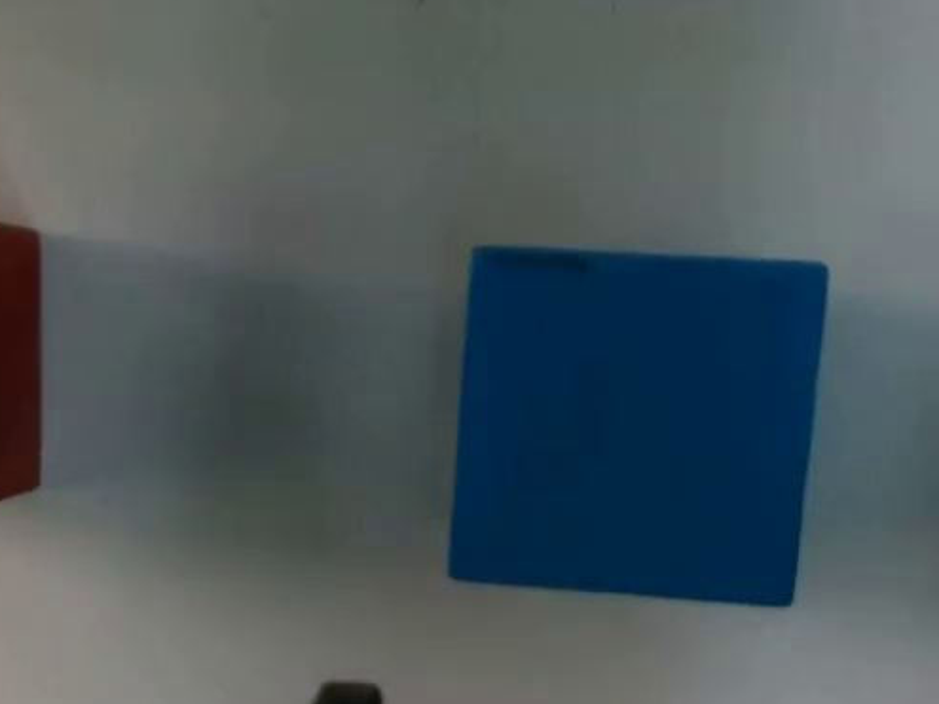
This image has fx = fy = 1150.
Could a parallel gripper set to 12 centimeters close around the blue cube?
yes

